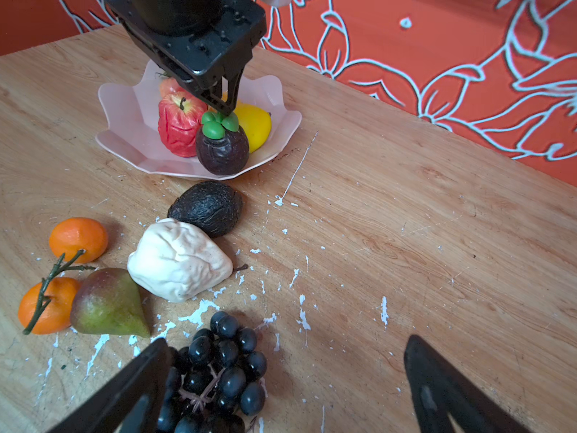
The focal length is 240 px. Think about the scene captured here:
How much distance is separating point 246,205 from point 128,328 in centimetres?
17.3

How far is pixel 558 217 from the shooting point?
39.6cm

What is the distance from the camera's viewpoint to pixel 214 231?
25.9cm

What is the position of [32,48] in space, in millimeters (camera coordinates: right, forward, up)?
(-488, 455, 299)

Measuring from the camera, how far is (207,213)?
24.7 cm

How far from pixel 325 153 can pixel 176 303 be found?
0.29m

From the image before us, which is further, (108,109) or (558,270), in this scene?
(558,270)

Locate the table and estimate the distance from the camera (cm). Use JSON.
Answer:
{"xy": [437, 225], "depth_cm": 35.0}

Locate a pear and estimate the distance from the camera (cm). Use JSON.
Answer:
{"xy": [108, 304], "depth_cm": 19.2}

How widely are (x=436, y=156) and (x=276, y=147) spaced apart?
31.3 cm

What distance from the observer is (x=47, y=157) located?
12.55 inches

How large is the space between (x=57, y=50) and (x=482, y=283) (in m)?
0.81

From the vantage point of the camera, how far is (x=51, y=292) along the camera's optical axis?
0.664 feet

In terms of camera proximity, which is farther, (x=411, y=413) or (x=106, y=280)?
(x=411, y=413)

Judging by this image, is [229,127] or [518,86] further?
[518,86]

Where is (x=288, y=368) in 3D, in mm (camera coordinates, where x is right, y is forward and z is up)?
(0, 226, -130)

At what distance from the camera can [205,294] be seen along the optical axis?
0.822 ft

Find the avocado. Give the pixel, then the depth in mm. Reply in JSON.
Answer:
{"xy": [208, 209], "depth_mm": 248}

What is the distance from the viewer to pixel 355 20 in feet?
1.54

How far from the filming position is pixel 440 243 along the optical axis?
33.3 centimetres
